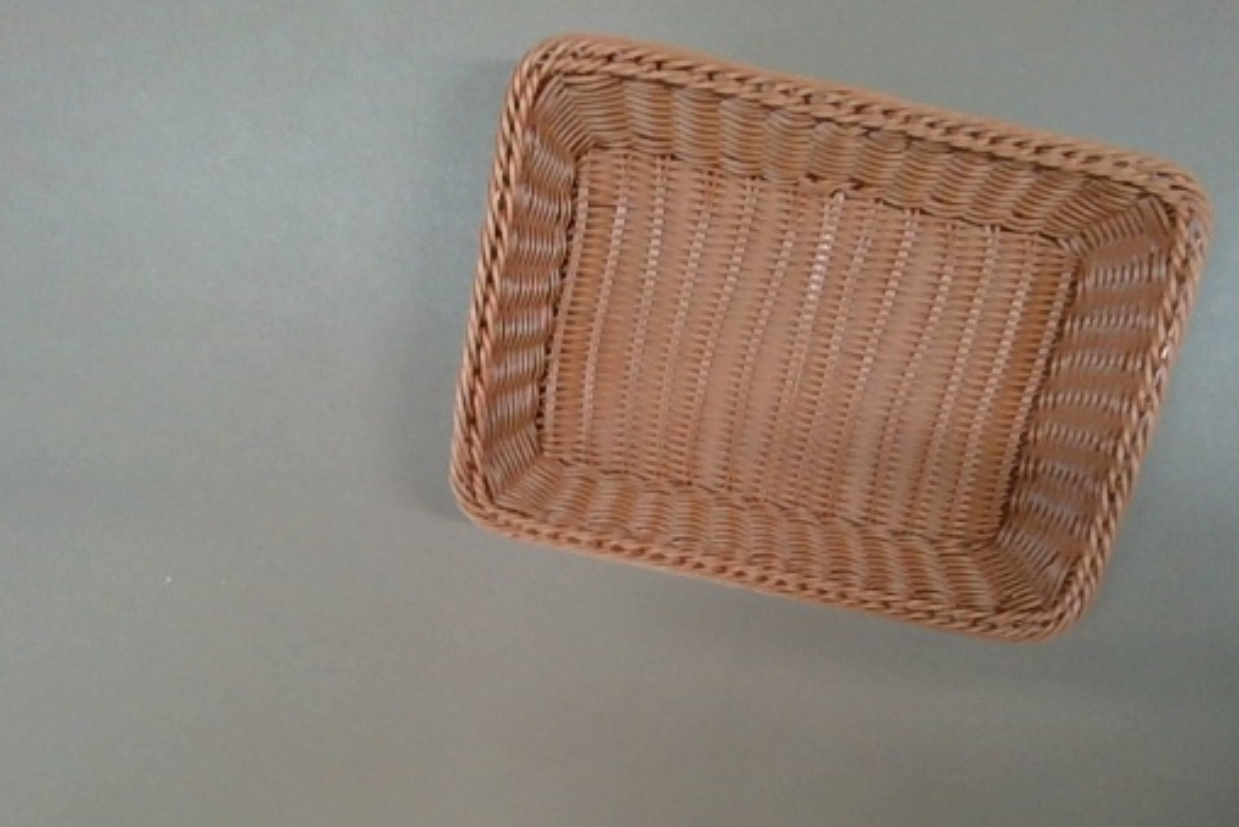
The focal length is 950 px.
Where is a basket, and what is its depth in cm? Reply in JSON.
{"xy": [825, 345], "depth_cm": 52.4}
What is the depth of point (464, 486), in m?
0.49
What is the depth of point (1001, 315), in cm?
51.6
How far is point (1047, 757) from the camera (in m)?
0.58
